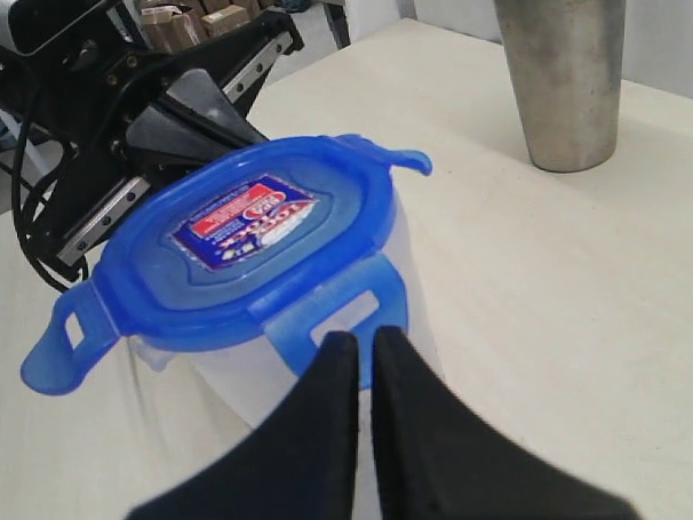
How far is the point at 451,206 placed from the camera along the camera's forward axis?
43.3cm

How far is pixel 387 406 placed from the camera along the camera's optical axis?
0.295ft

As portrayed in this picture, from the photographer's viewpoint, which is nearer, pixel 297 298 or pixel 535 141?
pixel 297 298

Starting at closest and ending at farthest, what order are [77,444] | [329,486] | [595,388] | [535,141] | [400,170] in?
1. [329,486]
2. [595,388]
3. [77,444]
4. [535,141]
5. [400,170]

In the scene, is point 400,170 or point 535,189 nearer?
point 535,189

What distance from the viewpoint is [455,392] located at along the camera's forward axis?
0.311 meters

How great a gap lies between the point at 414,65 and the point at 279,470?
2.095 ft

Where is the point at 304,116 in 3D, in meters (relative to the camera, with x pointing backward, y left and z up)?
(-0.633, 0.047, 0.163)

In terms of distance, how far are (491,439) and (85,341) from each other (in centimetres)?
10.3

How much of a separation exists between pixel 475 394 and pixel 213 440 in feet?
0.504

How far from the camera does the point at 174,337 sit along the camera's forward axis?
127 mm

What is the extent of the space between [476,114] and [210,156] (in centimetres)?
35.5

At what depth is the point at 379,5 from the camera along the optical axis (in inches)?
29.59

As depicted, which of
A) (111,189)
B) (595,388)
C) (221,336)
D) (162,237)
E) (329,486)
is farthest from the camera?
(595,388)

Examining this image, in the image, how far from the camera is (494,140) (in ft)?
1.585

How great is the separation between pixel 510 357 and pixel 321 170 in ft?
0.663

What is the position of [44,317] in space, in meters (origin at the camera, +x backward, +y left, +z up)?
(-0.482, 0.256, -0.048)

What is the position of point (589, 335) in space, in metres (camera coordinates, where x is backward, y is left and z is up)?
(-0.312, -0.132, -0.041)

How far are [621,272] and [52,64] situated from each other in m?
0.318

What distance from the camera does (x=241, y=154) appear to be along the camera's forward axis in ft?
0.578

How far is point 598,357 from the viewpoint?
0.301 metres

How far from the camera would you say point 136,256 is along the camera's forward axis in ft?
0.492

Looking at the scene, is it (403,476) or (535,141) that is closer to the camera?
(403,476)
